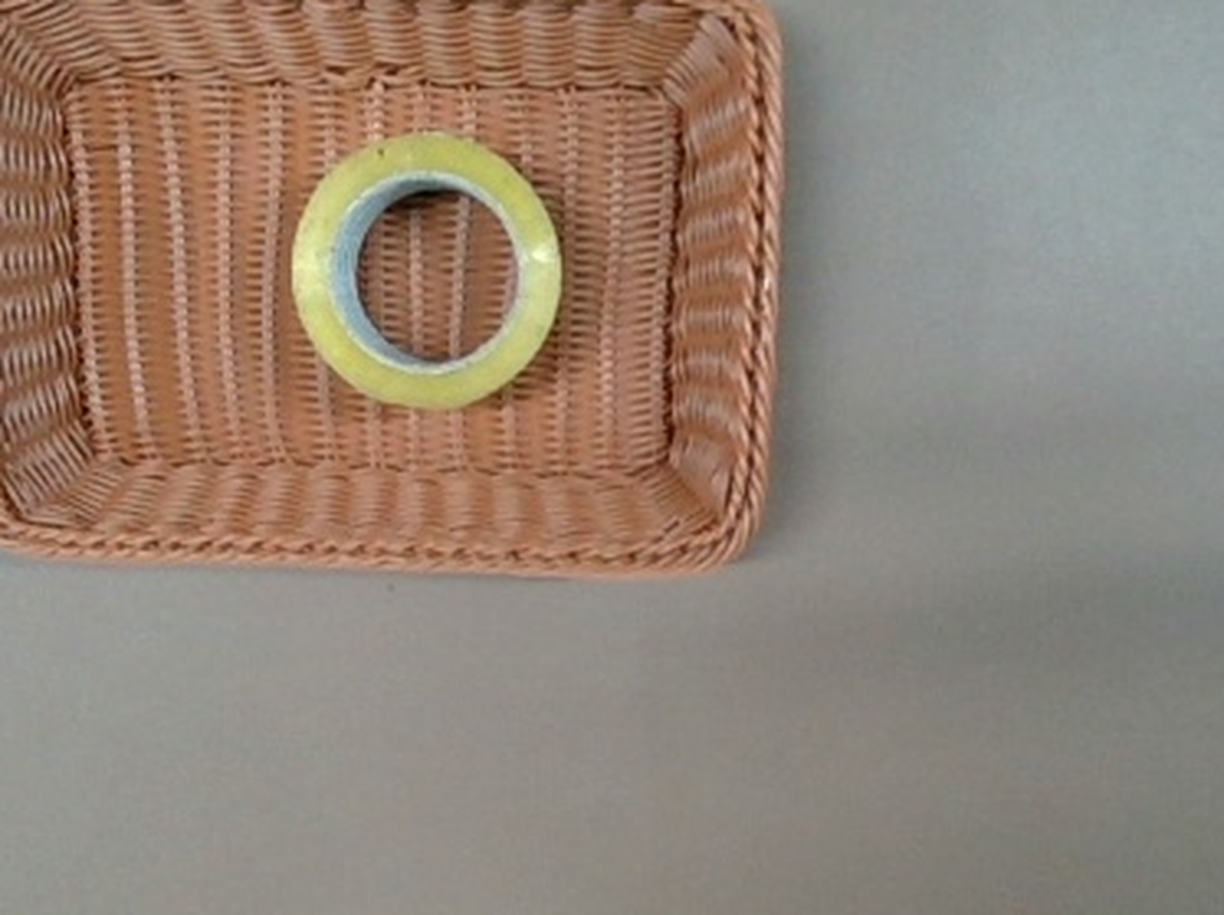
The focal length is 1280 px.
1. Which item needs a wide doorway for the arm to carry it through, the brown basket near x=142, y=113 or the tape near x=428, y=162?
the brown basket
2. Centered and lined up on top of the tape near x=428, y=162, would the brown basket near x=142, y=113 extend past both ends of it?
yes
